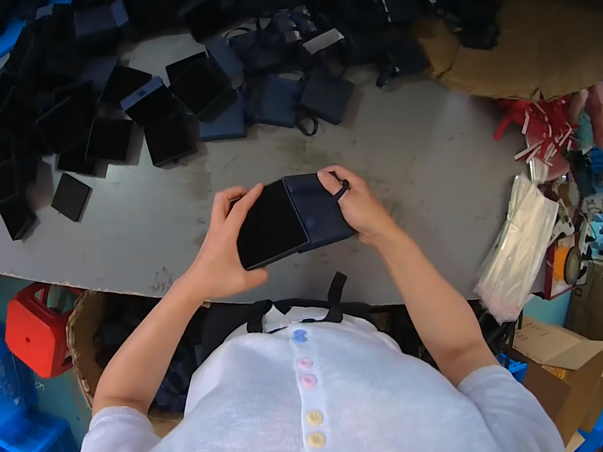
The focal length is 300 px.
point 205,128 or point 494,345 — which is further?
point 494,345

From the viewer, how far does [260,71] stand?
1.706ft

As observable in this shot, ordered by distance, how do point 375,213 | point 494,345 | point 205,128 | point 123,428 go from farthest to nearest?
point 494,345 → point 205,128 → point 375,213 → point 123,428

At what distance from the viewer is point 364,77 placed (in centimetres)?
58.8

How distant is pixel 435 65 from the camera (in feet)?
1.92

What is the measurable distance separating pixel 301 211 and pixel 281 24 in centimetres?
39.1

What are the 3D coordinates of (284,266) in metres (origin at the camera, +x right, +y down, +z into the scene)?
(-0.035, 0.081, 0.598)

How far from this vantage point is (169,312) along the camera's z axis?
310 millimetres

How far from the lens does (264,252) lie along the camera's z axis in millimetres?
354

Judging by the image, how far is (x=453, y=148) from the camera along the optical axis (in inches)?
25.36

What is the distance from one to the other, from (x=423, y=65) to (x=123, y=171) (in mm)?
708

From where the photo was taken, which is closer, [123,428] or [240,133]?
[123,428]

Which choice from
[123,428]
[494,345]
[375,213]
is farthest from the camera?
[494,345]

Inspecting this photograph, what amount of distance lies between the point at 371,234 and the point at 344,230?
0.04m

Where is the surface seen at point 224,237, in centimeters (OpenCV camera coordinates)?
(-8.7, 1.3, 33.2)

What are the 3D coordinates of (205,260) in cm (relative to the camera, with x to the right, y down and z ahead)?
(-10.8, 3.9, 32.5)

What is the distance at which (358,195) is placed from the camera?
1.239 ft

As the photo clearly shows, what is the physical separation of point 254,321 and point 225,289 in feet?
0.34

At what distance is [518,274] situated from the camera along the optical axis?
64.5 centimetres

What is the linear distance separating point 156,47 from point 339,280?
2.061 ft

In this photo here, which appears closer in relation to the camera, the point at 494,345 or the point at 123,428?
the point at 123,428

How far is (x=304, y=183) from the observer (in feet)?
1.25

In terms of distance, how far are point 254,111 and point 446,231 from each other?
19.35 inches
